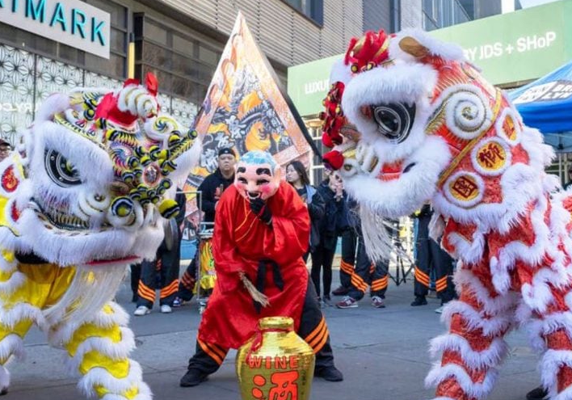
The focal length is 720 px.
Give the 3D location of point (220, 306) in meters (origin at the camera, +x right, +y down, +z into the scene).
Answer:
(-0.42, 0.68, 4.54)

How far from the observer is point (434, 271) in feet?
29.4

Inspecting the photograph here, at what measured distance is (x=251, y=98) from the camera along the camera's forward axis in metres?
10.1

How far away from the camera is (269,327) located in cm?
344

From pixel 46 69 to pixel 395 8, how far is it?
18150mm

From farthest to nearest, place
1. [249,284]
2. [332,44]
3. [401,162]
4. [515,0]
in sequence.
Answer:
[515,0], [332,44], [249,284], [401,162]

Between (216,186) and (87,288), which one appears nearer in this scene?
(87,288)

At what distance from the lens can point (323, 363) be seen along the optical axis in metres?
4.71

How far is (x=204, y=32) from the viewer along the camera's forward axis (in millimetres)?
16232

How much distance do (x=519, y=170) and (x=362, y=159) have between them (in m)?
0.70

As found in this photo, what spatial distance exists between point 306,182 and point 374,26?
60.7ft

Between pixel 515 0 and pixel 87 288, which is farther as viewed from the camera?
pixel 515 0

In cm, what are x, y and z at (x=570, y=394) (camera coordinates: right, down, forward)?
(122, 83, 306)

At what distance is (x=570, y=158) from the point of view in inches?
461

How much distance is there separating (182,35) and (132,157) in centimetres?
1285

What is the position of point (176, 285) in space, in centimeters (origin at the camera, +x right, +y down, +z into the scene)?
(-123, 96, 804)

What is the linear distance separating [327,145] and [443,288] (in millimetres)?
4947

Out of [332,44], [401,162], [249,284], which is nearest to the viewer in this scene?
[401,162]

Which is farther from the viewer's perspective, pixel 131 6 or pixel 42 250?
pixel 131 6

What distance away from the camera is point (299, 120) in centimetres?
998

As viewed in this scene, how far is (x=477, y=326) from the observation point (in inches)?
132

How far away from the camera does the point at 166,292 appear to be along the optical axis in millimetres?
7951

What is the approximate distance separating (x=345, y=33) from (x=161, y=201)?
19785 mm
